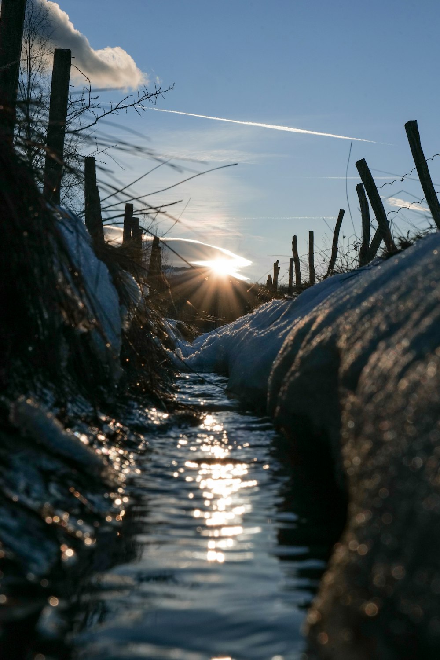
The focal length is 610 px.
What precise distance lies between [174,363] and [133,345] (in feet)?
2.58

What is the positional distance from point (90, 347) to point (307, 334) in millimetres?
1083

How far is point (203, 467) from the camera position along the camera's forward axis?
2557 mm

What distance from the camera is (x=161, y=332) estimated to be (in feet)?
13.8

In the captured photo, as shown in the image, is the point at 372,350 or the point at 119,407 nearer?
the point at 372,350

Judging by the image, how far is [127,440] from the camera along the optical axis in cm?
279

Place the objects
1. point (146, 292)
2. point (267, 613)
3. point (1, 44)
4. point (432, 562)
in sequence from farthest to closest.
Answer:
point (1, 44) → point (146, 292) → point (267, 613) → point (432, 562)

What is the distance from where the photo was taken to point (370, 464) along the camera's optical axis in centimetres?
140

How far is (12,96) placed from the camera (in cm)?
249

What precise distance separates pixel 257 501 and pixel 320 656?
3.46 feet

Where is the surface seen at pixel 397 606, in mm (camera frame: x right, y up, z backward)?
(300, -469, -1041)

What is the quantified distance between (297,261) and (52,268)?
60.6ft

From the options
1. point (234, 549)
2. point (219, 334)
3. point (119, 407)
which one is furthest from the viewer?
point (219, 334)

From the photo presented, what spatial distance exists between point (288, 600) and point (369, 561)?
344 millimetres

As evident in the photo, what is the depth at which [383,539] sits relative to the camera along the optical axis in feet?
3.81

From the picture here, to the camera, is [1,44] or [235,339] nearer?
[1,44]

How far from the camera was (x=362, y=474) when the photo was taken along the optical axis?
1.42 metres

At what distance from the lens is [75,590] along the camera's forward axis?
140 centimetres

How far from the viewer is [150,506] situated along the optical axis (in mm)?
2049

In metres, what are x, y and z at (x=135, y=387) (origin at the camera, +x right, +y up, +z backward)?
(-0.50, -0.34, -3.65)

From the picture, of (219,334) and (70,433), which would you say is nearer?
(70,433)

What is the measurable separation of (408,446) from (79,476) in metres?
1.08

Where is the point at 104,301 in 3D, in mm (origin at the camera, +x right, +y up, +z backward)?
(-601, 150, -3201)
